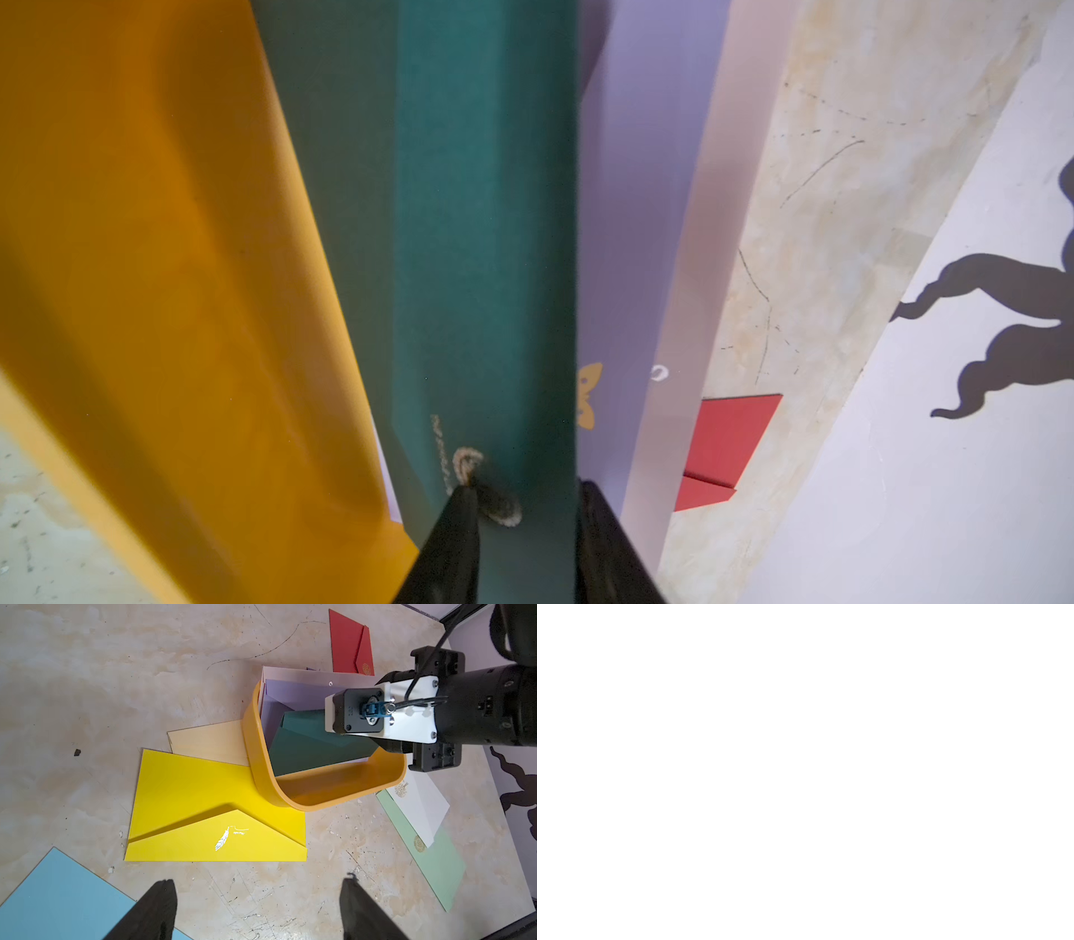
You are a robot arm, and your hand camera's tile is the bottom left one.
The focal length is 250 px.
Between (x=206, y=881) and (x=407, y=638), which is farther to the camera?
(x=407, y=638)

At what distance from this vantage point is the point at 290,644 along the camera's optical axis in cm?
42.0

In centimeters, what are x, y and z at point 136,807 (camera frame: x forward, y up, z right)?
(25.7, -3.5, -14.0)

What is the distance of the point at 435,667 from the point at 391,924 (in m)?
0.22

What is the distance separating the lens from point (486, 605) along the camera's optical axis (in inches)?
27.99

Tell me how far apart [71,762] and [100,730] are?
1.60 inches

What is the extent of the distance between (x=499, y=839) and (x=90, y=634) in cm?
84.5

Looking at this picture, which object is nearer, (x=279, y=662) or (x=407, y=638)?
(x=279, y=662)

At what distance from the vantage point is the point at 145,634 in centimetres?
29.9

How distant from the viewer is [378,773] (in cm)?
40.8

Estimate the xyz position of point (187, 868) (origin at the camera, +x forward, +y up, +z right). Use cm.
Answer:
(27.3, -9.8, -8.9)

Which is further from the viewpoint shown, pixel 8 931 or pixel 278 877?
pixel 278 877

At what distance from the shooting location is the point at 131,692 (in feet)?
0.91

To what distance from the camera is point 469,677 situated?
0.21m

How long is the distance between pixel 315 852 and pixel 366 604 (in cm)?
53.2

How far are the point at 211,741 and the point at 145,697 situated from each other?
92mm

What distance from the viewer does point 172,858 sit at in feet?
0.87

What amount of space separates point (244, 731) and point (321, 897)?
0.23 m

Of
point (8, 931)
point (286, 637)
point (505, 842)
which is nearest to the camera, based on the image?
point (8, 931)

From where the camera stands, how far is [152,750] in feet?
0.91

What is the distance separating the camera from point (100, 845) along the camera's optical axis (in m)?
0.24

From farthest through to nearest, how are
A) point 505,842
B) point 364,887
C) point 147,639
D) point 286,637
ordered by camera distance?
point 505,842 → point 286,637 → point 364,887 → point 147,639

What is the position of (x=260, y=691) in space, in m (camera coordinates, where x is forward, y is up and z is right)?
(0.282, 0.088, -0.009)
